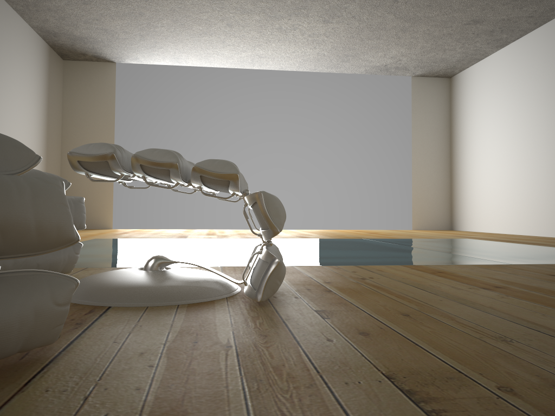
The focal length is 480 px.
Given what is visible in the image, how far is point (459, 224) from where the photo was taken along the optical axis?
7.40m

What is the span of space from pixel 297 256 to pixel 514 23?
446 centimetres

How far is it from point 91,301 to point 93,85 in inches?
253

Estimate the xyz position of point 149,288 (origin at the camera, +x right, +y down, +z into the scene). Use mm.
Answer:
(-344, 256, 1296)

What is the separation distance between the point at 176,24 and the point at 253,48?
3.89ft

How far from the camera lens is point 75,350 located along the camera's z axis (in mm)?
841

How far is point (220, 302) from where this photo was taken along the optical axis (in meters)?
1.30

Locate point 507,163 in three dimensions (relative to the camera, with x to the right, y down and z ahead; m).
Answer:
(2.97, -0.38, 6.21)

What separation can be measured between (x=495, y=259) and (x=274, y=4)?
11.8ft

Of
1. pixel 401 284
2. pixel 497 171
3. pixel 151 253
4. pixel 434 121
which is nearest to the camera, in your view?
pixel 401 284

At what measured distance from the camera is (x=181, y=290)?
131 cm

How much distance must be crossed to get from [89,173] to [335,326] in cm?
79

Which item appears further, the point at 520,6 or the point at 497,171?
the point at 497,171

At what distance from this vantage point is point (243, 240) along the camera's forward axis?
4.25 metres

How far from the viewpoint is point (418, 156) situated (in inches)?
300

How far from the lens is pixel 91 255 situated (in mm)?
2696

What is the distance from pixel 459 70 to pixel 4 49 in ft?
20.0

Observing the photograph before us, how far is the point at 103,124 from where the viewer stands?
23.0 feet

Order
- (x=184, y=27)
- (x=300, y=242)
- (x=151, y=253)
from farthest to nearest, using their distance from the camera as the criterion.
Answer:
(x=184, y=27)
(x=300, y=242)
(x=151, y=253)

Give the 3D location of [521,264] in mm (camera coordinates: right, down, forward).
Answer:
(1207, 349, 2380)

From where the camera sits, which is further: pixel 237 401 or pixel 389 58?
pixel 389 58

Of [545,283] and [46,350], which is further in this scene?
[545,283]

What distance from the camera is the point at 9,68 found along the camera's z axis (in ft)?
16.9
